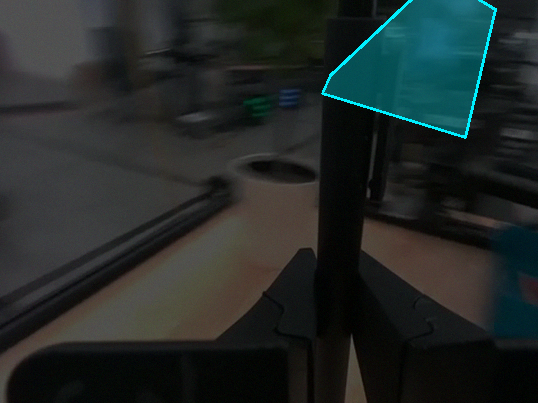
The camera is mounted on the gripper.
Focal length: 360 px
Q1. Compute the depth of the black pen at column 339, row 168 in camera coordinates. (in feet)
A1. 0.2

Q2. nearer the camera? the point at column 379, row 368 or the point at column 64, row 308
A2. point at column 379, row 368

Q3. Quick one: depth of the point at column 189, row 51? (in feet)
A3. 14.0

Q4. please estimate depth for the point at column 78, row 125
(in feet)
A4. 14.1

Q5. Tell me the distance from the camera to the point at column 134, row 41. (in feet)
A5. 14.9

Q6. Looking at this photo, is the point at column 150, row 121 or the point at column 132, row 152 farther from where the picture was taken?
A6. point at column 150, row 121

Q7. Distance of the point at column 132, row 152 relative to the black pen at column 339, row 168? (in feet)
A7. 12.7

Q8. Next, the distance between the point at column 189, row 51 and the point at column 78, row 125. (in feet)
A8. 5.0

